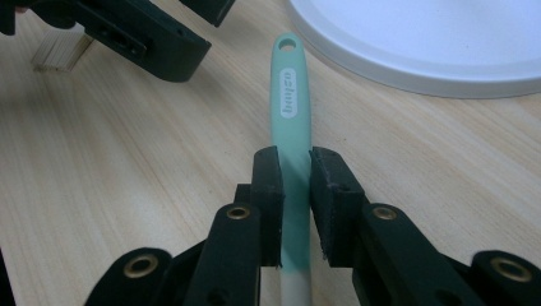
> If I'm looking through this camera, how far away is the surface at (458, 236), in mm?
113 mm.
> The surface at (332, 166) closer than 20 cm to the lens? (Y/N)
Y.
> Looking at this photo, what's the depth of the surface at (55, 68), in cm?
18.6 cm.
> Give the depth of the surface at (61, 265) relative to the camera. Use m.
0.127 m.
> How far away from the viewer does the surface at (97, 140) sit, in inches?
6.2 in.
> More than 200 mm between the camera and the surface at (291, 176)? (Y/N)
N.
